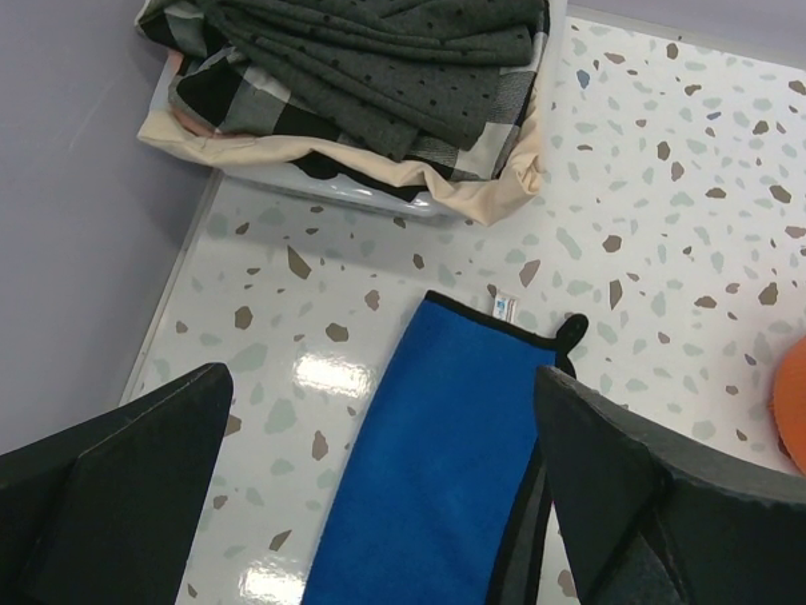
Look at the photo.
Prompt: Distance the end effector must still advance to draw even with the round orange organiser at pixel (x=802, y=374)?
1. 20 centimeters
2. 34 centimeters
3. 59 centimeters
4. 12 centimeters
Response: 4.

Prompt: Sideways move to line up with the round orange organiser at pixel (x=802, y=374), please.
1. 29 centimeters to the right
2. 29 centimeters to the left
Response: 1.

